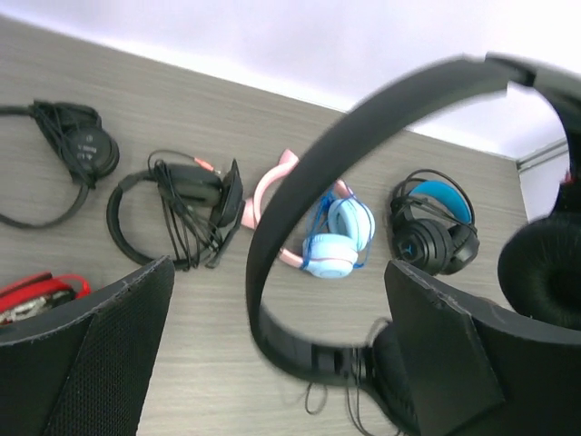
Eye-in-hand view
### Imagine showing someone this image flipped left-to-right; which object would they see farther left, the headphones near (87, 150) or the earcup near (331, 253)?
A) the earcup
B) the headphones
A) the earcup

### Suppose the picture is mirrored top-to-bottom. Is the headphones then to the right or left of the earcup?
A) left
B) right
A) left

